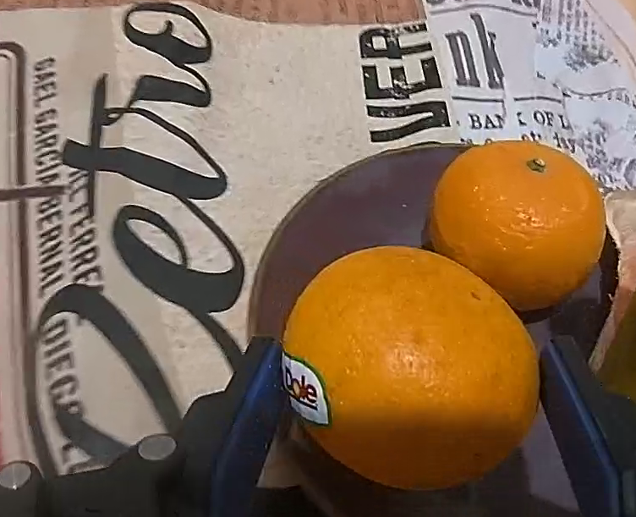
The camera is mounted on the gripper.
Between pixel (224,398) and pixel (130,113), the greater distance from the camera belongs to pixel (130,113).
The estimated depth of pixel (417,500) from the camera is 13.8 centimeters.
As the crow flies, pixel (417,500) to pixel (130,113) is 20.5 centimeters.
